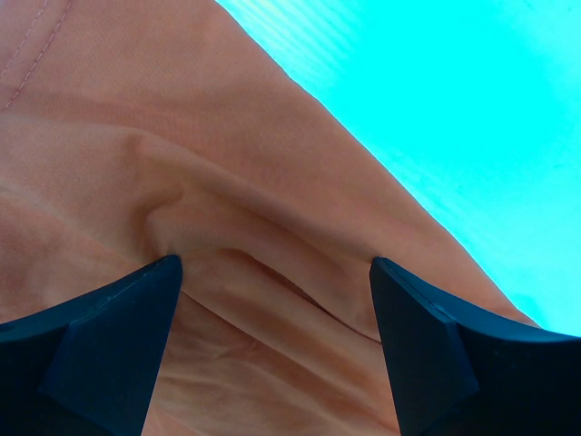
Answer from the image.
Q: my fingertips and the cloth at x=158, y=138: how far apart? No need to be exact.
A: 7 cm
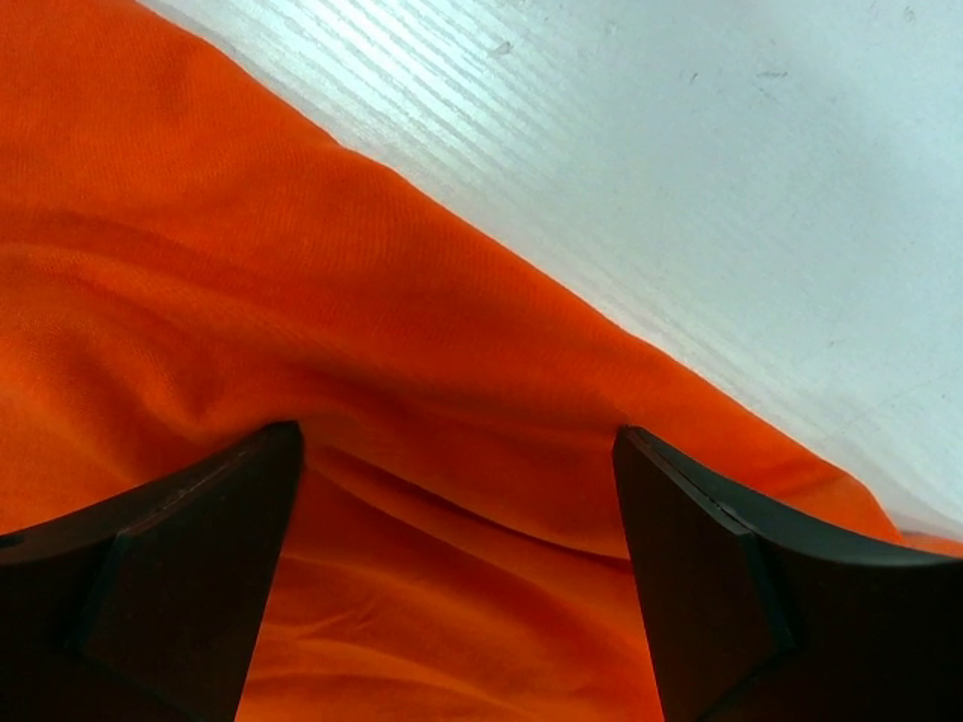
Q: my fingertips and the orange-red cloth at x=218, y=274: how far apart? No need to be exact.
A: 7 cm
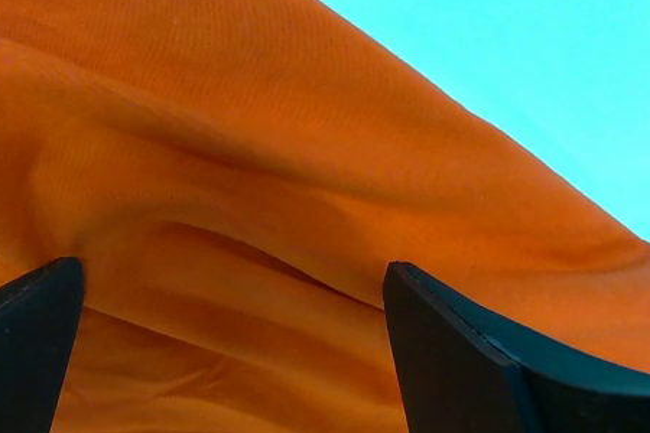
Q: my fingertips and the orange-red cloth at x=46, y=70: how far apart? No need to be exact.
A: 7 cm
